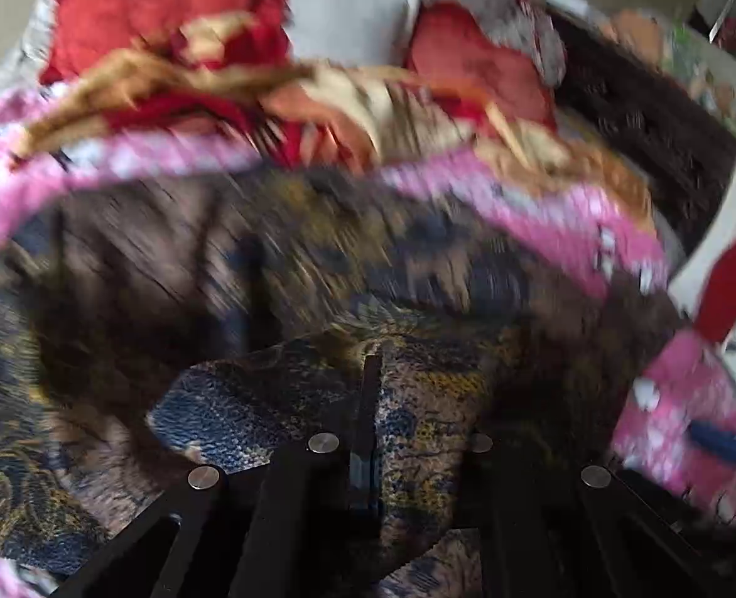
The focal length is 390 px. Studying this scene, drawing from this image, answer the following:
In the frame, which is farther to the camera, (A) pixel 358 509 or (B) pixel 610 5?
(B) pixel 610 5

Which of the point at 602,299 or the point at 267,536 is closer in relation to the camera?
the point at 267,536

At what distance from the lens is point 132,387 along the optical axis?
0.161 m

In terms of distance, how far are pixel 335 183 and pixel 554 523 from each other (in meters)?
0.239

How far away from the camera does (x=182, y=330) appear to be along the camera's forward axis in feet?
0.603

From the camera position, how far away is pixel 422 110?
368 millimetres

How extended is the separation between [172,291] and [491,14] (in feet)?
3.235

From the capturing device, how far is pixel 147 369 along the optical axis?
16.9cm

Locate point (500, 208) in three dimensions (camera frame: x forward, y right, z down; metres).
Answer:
(0.333, 0.121, -0.082)

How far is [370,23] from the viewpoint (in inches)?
22.58

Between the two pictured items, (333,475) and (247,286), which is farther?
(247,286)

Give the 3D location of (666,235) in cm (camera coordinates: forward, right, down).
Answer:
(71.1, 70.8, -14.2)

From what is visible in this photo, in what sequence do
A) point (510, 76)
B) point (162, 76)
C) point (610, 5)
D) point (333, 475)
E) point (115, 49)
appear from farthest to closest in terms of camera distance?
point (610, 5), point (510, 76), point (115, 49), point (162, 76), point (333, 475)

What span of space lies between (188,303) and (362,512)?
0.509 feet

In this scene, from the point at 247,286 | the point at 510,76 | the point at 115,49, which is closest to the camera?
the point at 247,286

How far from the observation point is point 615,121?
0.928 meters

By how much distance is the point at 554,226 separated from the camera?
0.353 metres

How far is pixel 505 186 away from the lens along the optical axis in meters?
0.369

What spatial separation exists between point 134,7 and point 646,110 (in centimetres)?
126.9

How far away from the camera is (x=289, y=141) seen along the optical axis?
0.281 metres

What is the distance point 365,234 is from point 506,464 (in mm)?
192

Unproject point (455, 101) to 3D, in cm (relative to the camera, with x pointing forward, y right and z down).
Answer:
(42.3, 10.5, -24.2)

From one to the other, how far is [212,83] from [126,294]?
18.5 cm
